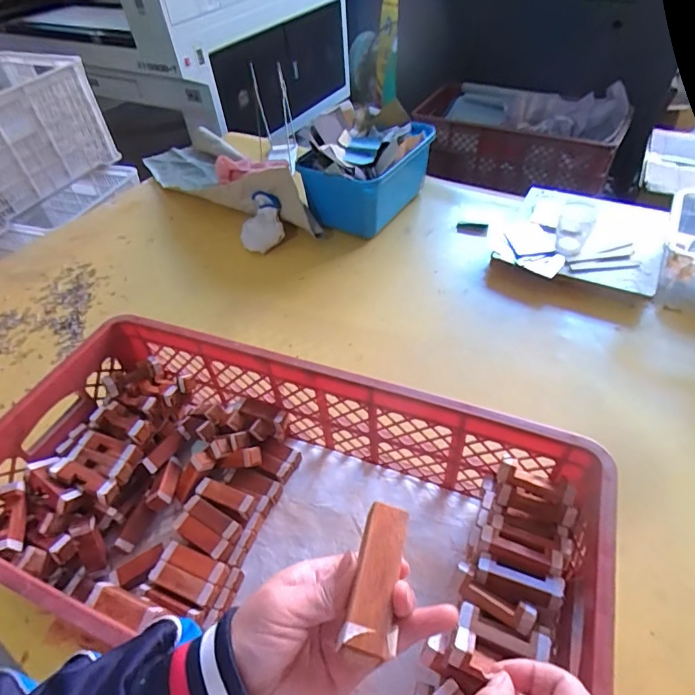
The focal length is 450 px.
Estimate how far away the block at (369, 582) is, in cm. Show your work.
Edges: (400, 508), (365, 656)
Physical span ≈ 8.2 cm
Span in the image = √((400 - 365)² + (656 - 508)²) = 152 px
Depth = focal length · physical span / span in the image = 450 · 8.2 / 152 = 24.3 cm
